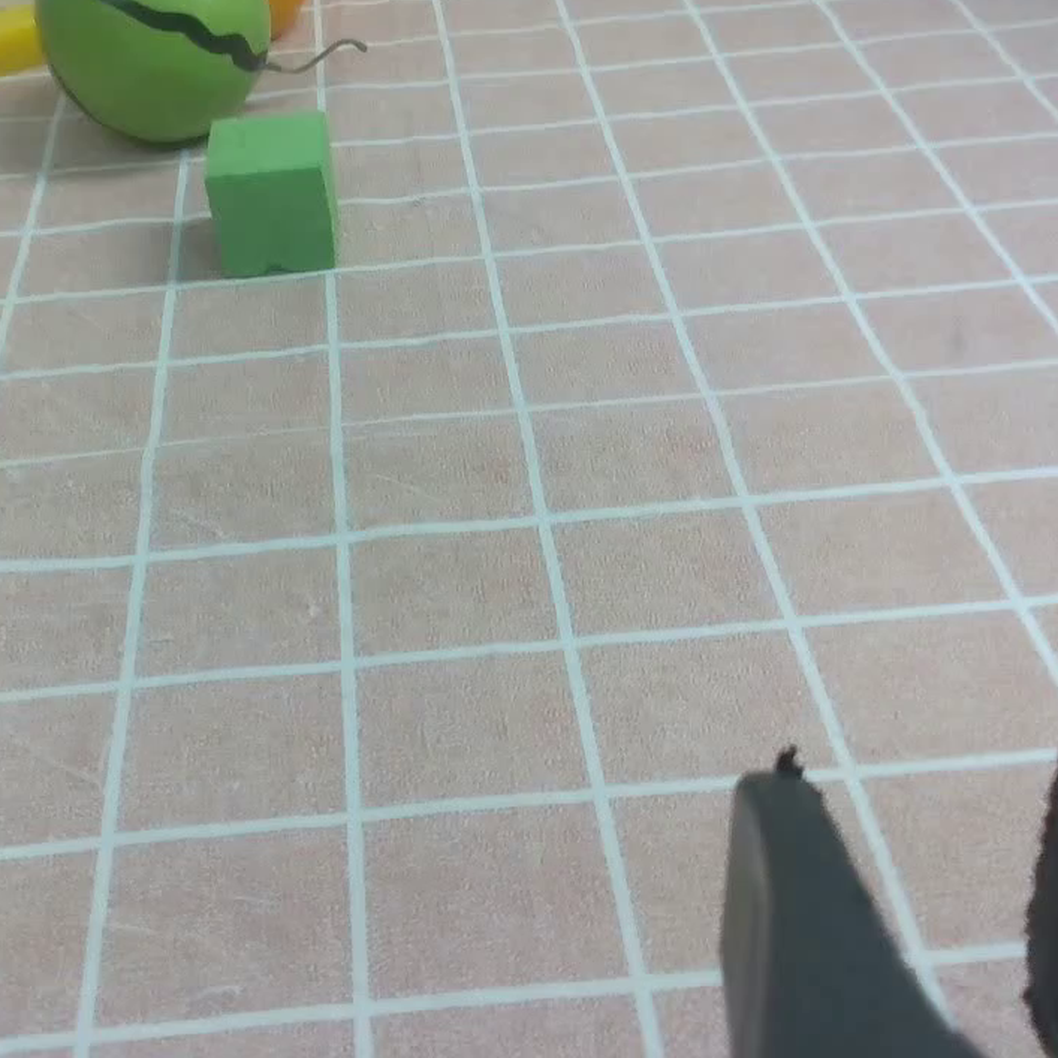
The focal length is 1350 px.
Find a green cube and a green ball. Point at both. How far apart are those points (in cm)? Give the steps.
Green cube: at (268, 150), depth ≈ 39.2 cm
Green ball: at (156, 42), depth ≈ 42.5 cm
Gap in the image plane ≈ 5.7 cm
Depth gap = 42.5 − 39.2 = 3.3 cm
Distance = √(gap in the image plane² + depth gap²) = √(5.7² + 3.3²) = 6.6 cm
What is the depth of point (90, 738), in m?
0.281
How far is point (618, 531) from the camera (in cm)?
31.5
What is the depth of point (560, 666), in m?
0.287
